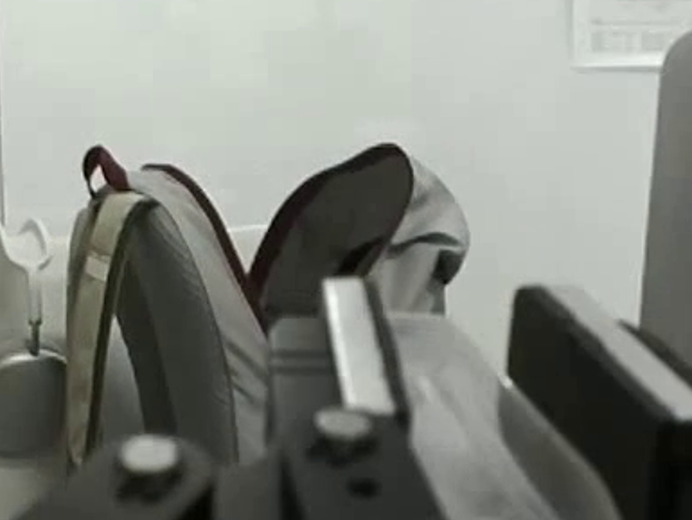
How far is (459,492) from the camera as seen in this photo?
0.146 m

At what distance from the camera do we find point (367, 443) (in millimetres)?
126

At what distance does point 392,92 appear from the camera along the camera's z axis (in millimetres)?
1757

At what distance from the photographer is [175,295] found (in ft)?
2.700

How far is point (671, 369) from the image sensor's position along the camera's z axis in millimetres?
148

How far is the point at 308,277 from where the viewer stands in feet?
2.920

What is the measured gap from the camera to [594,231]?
189.7cm

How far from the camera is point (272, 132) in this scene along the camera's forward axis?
1690mm
